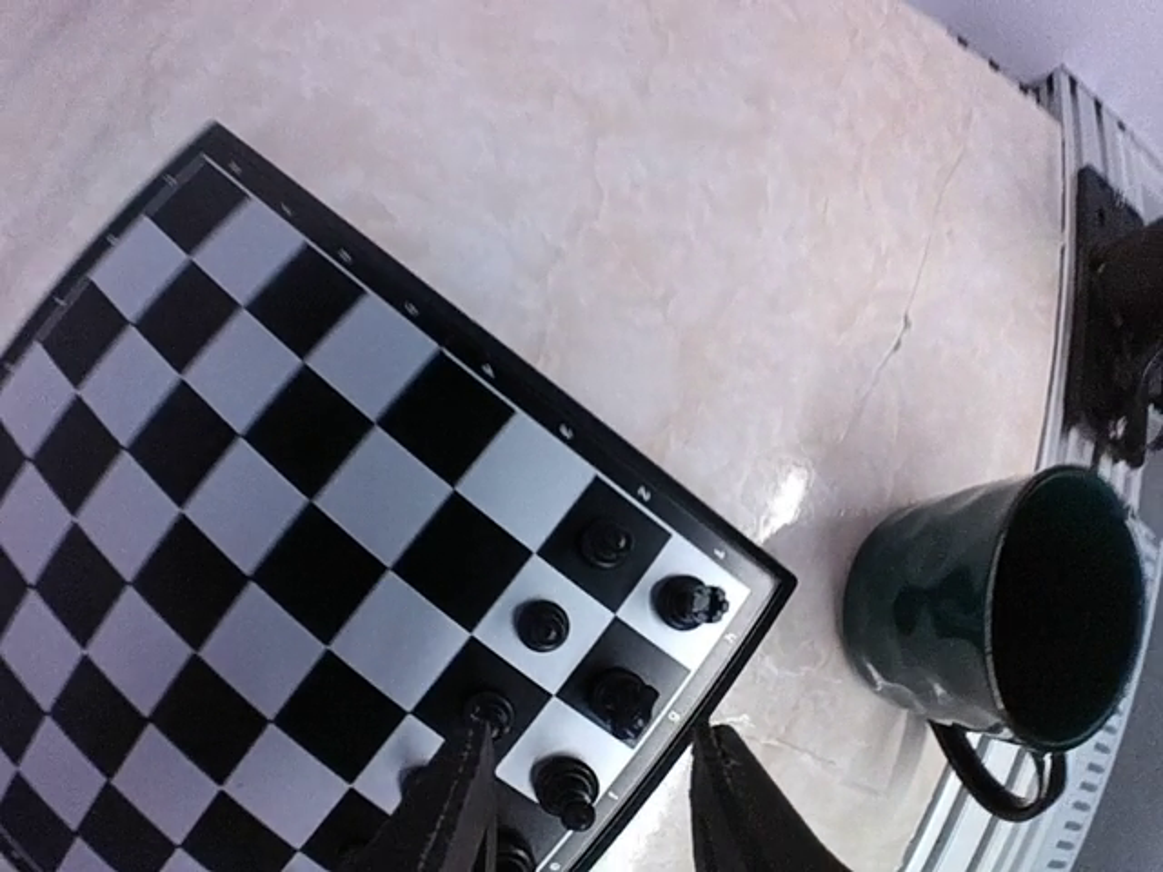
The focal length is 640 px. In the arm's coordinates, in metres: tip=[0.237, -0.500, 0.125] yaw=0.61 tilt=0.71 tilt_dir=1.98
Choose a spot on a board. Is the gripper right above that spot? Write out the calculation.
Board: at (293, 491)
Going straight down, the gripper lands at: (537, 678)
Offset right in the picture ≈ -0.076 m
Offset up in the picture ≈ 0.057 m
Picture right, in the arm's axes = (cos(yaw), sin(yaw)) = (cos(0.61), sin(0.61)) = (0.820, 0.573)
Picture up, in the arm's axes = (-sin(yaw), cos(yaw)) = (-0.573, 0.820)
Move = offset right × picture right + offset up × picture up = -0.076 × (0.820, 0.573) + 0.057 × (-0.573, 0.820) = (-0.095, 0.003) m
Goal = tip + move = (0.237, -0.500) + (-0.095, 0.003) = (0.142, -0.497) m
Distance to move = √((-0.095)² + 0.003²) = 0.095 m
Lined up (within 0.02 m)? 0.095 ≥ 0.02, so no
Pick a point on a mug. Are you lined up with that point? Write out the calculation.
Mug: at (934, 631)
Going straight down, the gripper lands at: (537, 678)
Offset right in the picture ≈ 0.111 m
Offset up in the picture ≈ 0.009 m
Picture right, in the arm's axes = (cos(yaw), sin(yaw)) = (cos(0.61), sin(0.61)) = (0.820, 0.573)
Picture up, in the arm's axes = (-sin(yaw), cos(yaw)) = (-0.573, 0.820)
Move = offset right × picture right + offset up × picture up = 0.111 × (0.820, 0.573) + 0.009 × (-0.573, 0.820) = (0.086, 0.071) m
Goal = tip + move = (0.237, -0.500) + (0.086, 0.071) = (0.323, -0.429) m
Distance to move = √(0.086² + 0.071²) = 0.112 m
Lined up (within 0.02 m)? 0.112 ≥ 0.02, so no
